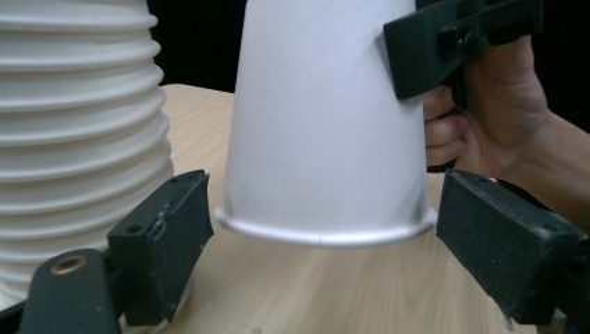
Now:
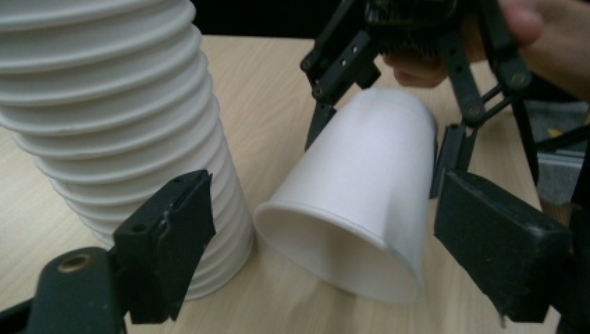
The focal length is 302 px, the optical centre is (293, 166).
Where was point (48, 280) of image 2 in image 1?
on the gripper
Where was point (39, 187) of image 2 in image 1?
out of view
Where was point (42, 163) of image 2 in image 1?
out of view
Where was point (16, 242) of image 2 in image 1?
out of view
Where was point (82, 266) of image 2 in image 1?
on the gripper
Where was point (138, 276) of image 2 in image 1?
on the gripper
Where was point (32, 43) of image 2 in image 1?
out of view
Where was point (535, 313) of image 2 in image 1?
on the gripper
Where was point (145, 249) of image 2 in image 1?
on the gripper
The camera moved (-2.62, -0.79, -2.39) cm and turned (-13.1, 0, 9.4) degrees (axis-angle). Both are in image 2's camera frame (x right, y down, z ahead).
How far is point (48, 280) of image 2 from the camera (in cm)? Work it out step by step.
In image 1: it moves with the camera, so can't triangulate
Depth ~ 5.7 cm
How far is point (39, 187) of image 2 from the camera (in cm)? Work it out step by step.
In image 1: out of view, so can't triangulate
Depth ~ 29.6 cm
